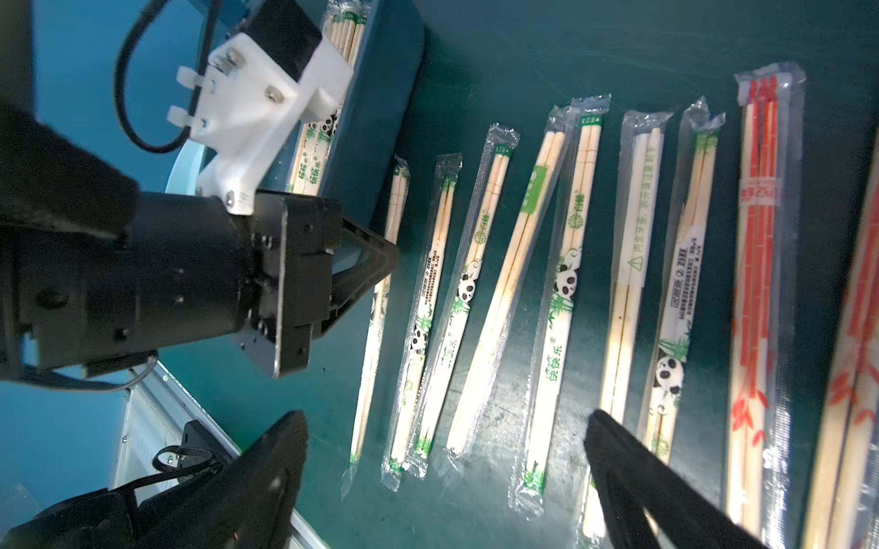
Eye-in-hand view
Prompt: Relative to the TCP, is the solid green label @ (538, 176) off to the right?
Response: Yes.

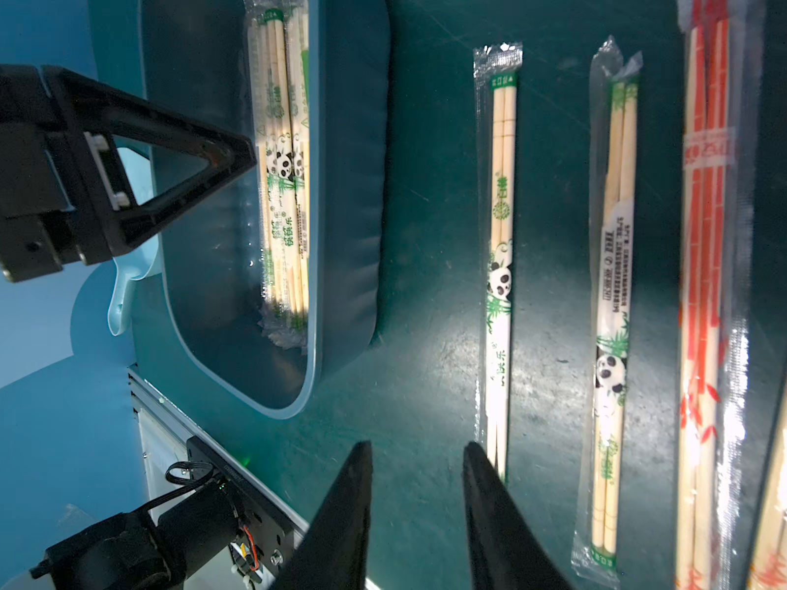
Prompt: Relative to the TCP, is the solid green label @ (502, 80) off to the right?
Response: Yes.

